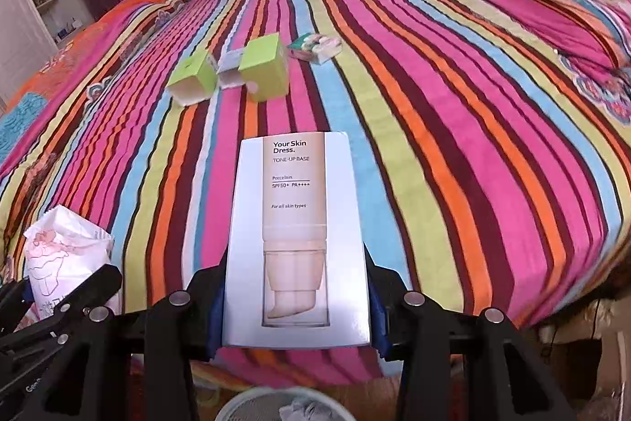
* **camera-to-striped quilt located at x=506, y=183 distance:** 19 centimeters
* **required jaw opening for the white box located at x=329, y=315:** 4 centimeters
